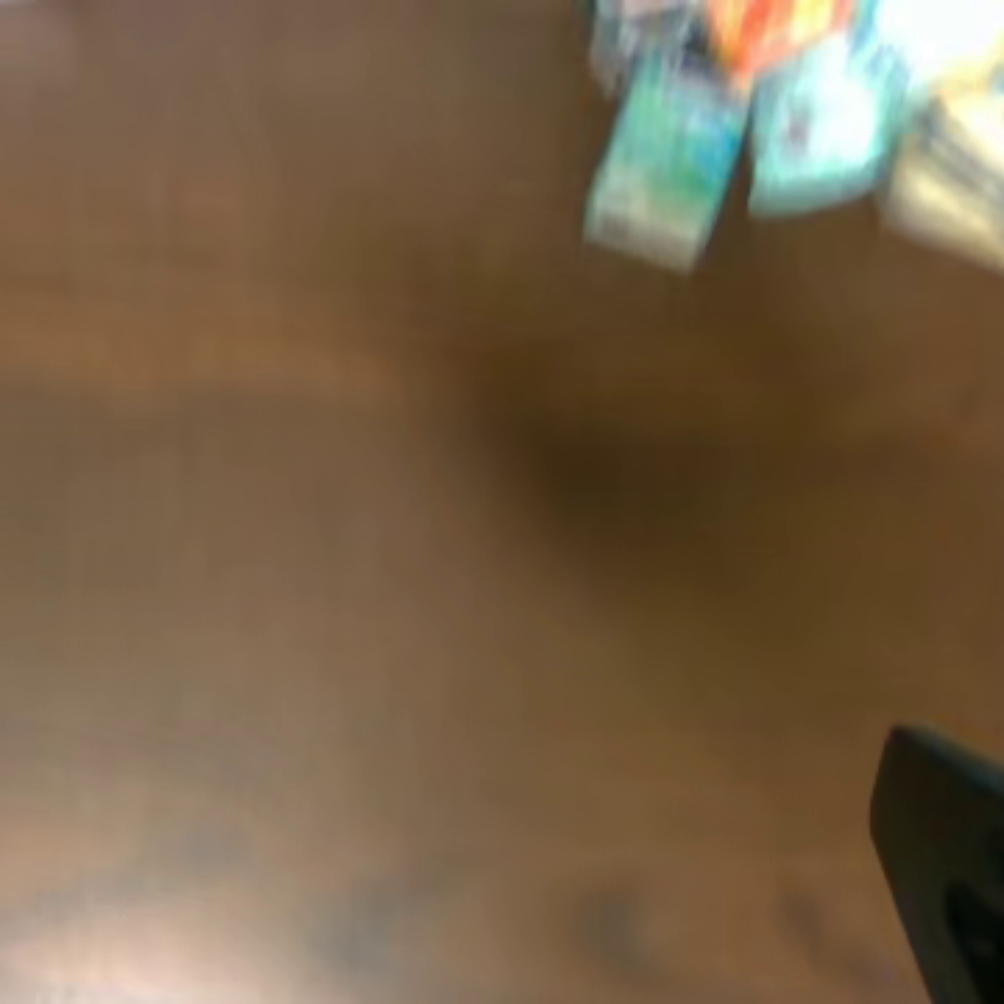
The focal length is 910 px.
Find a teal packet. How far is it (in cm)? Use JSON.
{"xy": [681, 124], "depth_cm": 39.1}
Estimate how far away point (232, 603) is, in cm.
36.2
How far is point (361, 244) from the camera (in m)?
0.41
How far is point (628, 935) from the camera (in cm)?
33.0
